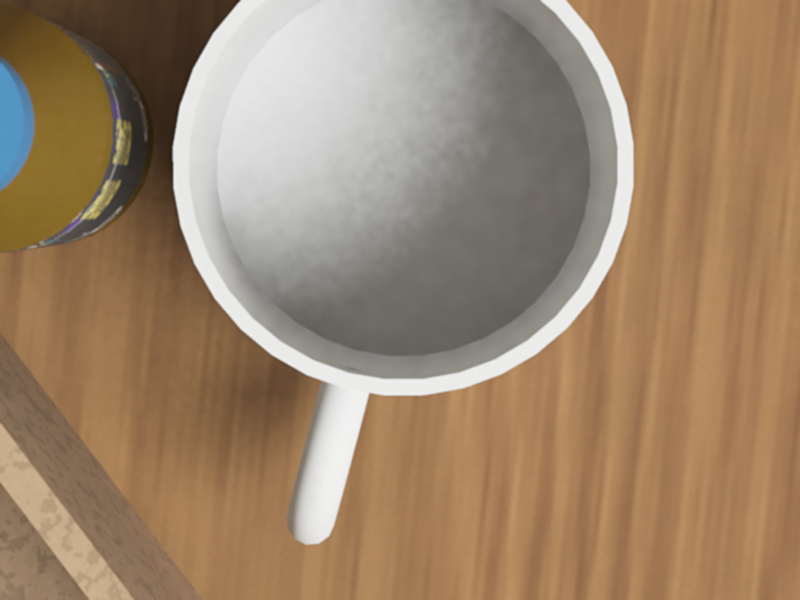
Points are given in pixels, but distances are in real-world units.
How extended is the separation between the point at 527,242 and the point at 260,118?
0.219 feet

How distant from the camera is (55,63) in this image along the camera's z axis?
51.1 cm

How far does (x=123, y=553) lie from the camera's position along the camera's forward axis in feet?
1.889

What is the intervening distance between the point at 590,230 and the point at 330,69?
0.075 metres

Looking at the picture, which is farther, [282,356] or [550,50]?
[550,50]

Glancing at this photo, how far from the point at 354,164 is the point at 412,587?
0.098 m

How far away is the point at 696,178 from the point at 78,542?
169 mm

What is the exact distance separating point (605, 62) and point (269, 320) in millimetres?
90

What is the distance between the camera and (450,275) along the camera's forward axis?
620mm

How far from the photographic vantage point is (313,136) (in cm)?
61.9

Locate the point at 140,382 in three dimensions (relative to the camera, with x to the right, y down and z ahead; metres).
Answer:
(-0.059, 0.019, 0.625)

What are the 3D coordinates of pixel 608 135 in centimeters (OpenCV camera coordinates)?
(4.2, -3.3, 55.6)

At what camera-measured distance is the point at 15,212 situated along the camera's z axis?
0.508 metres

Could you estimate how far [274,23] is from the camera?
1.947 feet

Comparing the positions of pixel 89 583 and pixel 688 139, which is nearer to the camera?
pixel 89 583

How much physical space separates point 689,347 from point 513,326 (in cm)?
4.7

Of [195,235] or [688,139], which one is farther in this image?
[688,139]

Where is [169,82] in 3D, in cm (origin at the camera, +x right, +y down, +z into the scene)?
(-5.2, -4.9, 62.2)

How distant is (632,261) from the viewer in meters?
0.624

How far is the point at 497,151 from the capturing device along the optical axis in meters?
0.619

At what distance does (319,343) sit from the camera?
0.596 metres
